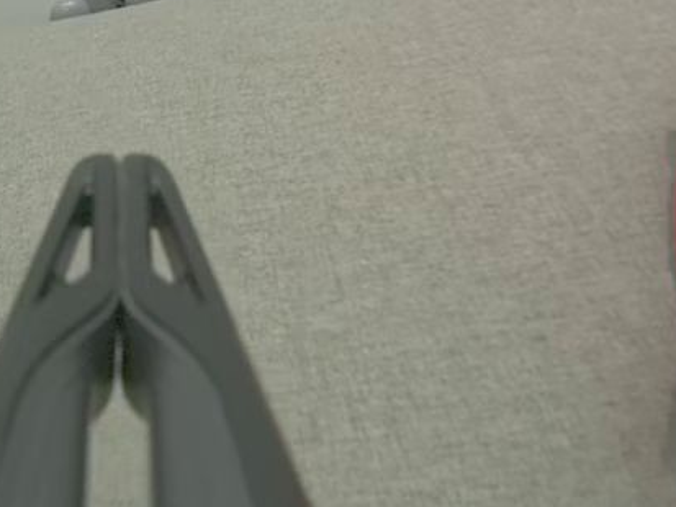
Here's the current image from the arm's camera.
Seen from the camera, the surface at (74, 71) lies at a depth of 33.5 cm.
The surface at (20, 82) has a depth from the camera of 33.4 cm.
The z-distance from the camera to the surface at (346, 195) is 25.7 cm.
